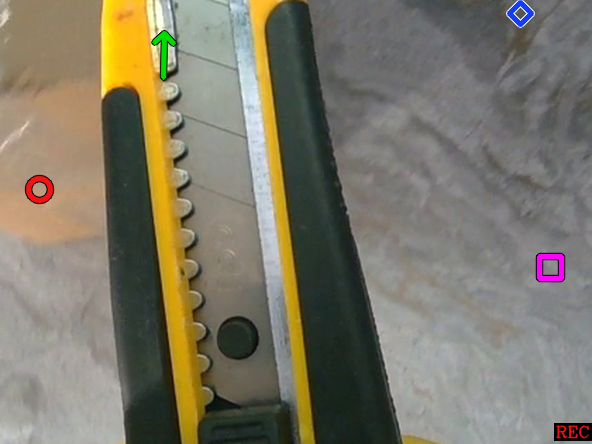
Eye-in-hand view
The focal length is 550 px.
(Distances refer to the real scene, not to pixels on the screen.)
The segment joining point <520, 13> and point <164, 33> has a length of 0.292 m.
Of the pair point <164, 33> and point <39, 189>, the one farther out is point <39, 189>.
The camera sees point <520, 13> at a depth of 0.318 m.
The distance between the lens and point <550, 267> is 0.286 m.
